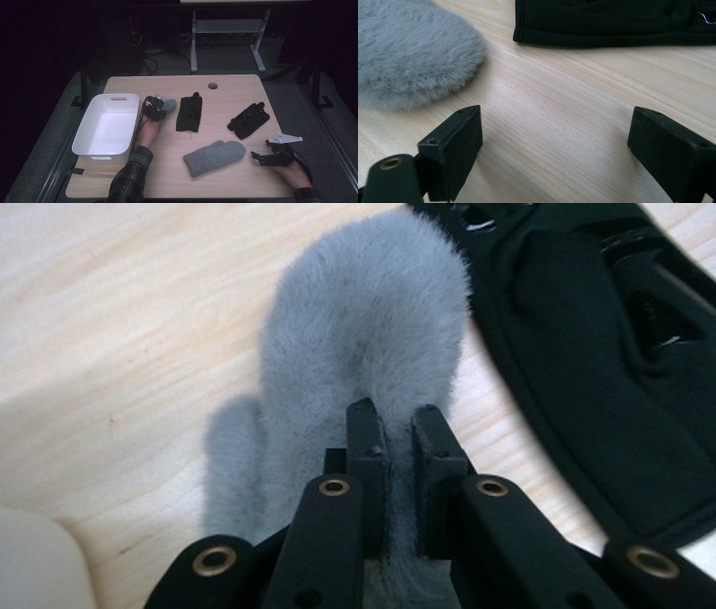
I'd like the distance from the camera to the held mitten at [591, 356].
Close to 13.5 centimetres.
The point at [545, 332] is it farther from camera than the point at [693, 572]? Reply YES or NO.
YES
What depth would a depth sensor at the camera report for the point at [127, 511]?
I'd estimate 14.0 centimetres.
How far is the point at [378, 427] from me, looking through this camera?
Its depth is about 9.3 centimetres.
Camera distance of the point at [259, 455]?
13.7 centimetres or so.
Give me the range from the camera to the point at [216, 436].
I'd say 14.5 centimetres.
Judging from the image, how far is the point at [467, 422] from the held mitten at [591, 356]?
About 5.1 centimetres, straight-line.
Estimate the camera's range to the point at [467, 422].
Looks like 14.3 centimetres.
